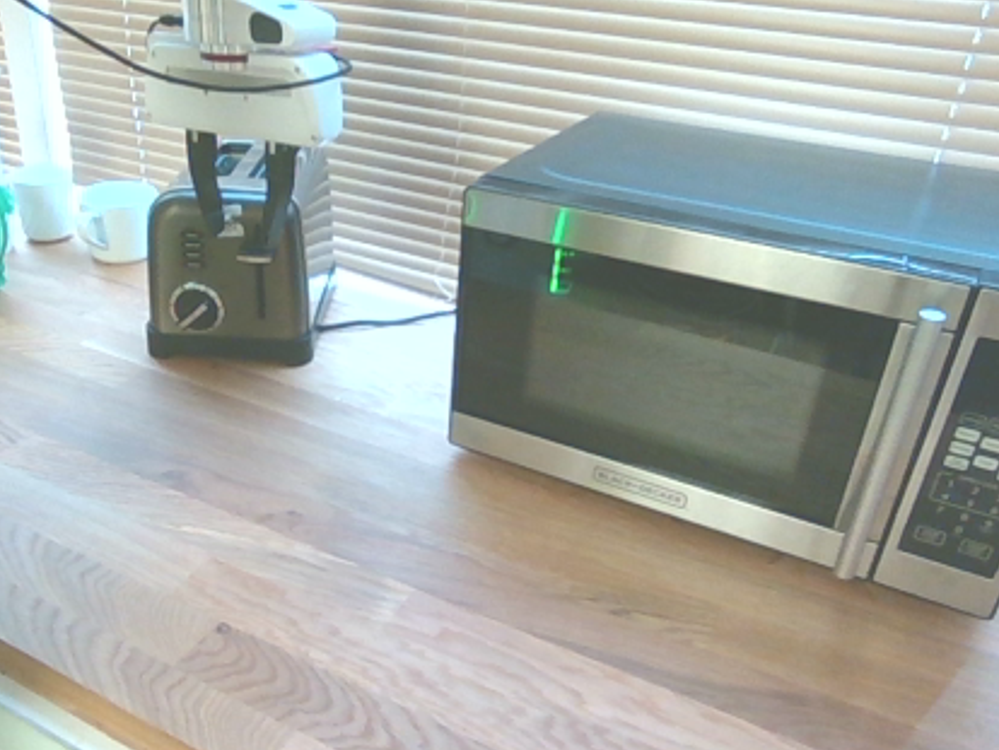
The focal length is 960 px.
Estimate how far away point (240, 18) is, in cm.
76.5
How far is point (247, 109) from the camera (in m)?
0.82
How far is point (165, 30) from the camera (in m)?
0.86
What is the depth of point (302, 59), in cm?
76.1
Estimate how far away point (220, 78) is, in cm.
82.6
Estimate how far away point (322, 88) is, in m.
0.77
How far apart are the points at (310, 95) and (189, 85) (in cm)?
13.5
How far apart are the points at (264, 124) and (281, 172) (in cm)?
4.3
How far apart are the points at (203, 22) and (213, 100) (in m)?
0.07
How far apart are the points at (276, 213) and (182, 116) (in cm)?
12.3
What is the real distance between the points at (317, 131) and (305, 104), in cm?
2.3
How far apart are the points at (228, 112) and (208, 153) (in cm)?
5.4
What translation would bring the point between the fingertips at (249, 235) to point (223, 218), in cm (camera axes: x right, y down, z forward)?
-2.7, -1.9, 1.6
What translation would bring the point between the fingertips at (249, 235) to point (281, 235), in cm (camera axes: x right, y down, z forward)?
3.2, 0.5, -3.2
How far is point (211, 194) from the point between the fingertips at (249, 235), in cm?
5.1
